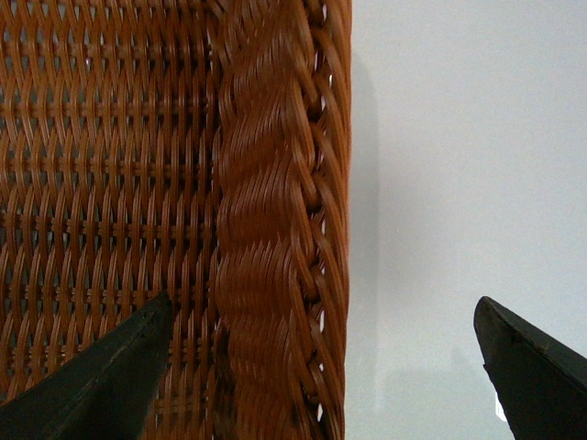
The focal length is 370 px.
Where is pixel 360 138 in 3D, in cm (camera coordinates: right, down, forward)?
(3.1, -4.0, 17.0)

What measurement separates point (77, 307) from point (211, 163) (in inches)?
3.03

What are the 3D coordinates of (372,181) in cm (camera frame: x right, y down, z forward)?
(3.7, -2.0, 17.0)

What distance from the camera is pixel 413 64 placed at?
0.583 feet

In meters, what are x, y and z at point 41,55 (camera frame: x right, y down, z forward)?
(-0.101, -0.068, 0.145)

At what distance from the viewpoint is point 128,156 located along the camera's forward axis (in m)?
0.15

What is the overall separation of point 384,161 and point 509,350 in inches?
4.14

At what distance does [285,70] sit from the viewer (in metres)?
0.10

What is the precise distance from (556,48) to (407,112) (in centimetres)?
9.6

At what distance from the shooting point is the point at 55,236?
0.14 metres

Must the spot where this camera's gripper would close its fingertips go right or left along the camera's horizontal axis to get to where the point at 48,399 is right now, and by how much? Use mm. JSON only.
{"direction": "left", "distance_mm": 50}

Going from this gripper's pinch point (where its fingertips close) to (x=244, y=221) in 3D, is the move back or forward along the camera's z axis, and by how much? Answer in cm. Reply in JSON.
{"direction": "forward", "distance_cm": 2.3}

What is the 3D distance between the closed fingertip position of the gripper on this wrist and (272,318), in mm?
14

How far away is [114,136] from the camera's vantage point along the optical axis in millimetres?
147

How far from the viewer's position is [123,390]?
7.6 cm

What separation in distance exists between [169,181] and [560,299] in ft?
0.64

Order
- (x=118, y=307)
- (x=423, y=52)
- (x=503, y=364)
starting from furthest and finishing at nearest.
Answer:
(x=423, y=52)
(x=118, y=307)
(x=503, y=364)

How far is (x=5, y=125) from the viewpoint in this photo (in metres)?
0.14

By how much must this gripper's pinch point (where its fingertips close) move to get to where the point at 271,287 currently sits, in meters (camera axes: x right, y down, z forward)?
(-0.014, -0.005, 0.001)

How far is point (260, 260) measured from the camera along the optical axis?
11.0 cm

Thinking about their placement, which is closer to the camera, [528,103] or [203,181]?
[203,181]

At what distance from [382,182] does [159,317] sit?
118 millimetres

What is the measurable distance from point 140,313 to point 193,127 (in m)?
0.09

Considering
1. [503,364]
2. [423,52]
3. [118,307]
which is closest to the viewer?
[503,364]

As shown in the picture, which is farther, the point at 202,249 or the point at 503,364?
the point at 202,249

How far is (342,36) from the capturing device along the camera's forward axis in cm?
9.2
